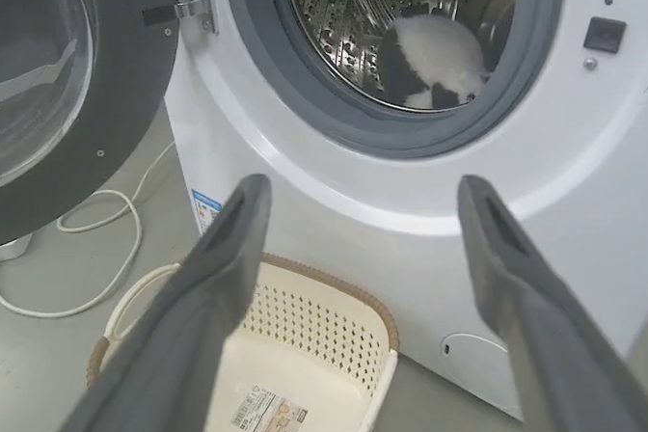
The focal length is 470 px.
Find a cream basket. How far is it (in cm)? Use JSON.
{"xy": [311, 345], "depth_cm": 63.5}
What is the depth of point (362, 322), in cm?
56.6
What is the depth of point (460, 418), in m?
0.59
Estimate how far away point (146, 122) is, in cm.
53.8
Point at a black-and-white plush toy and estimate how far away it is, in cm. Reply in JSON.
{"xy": [432, 66], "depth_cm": 63.9}
